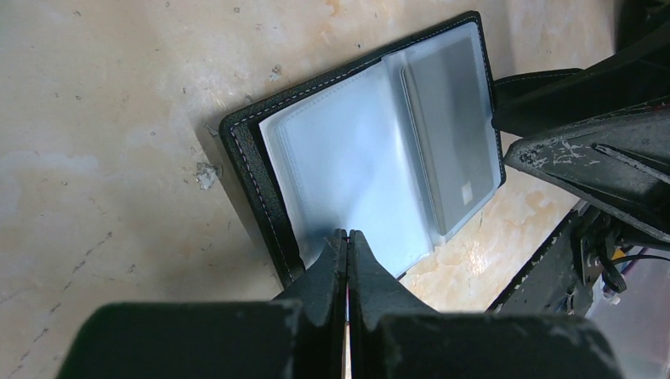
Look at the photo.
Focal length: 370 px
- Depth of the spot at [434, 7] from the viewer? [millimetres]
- 177 millimetres
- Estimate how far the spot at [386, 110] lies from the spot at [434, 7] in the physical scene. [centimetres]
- 6.5 centimetres
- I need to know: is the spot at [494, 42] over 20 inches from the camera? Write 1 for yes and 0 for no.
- 0
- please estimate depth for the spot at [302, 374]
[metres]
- 0.038 metres
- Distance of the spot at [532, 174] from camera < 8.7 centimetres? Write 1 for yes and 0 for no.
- 0
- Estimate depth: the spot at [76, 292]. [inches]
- 4.1 inches
